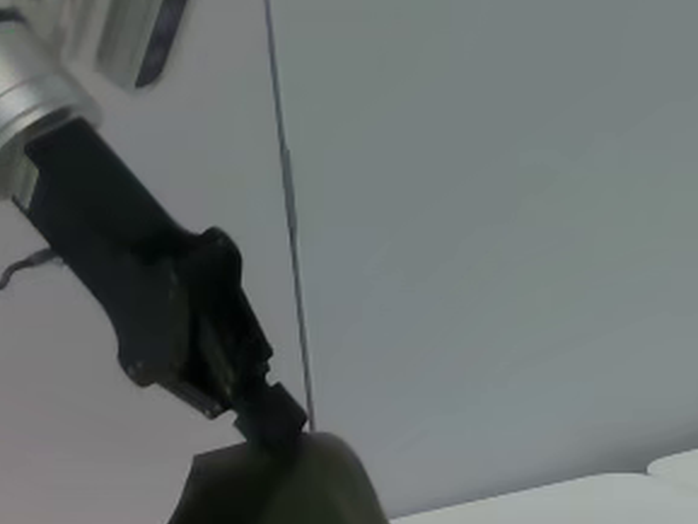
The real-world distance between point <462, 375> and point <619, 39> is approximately 24.3 centimetres.
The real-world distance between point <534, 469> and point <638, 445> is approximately 7.9 centimetres.
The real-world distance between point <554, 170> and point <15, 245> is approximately 33.1 centimetres.
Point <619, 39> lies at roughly 93.9 centimetres from the camera.
